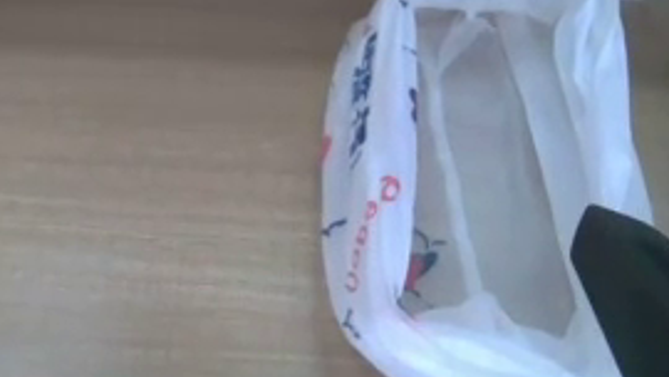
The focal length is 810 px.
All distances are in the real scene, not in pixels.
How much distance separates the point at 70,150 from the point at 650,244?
1.516 feet

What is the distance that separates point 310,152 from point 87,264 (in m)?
0.169

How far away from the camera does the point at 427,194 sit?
0.554 meters

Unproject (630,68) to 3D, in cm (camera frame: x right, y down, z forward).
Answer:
(20.9, -8.5, 66.8)

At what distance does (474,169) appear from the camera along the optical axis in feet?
1.884

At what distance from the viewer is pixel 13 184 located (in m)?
0.506

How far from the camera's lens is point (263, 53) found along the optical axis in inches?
24.40

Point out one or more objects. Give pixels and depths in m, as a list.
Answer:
- bag [474, 162]: 0.577 m

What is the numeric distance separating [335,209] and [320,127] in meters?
0.110

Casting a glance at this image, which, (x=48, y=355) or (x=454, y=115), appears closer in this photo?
(x=48, y=355)

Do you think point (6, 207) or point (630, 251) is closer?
point (630, 251)

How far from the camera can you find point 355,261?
17.19 inches

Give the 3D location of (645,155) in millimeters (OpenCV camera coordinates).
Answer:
(203, -20, 611)

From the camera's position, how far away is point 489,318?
17.05 inches

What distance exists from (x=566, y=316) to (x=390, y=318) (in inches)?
5.47

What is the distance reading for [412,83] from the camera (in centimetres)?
49.5

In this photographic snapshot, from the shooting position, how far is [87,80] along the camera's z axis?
57.6 centimetres

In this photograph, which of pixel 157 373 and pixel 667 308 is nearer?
pixel 667 308
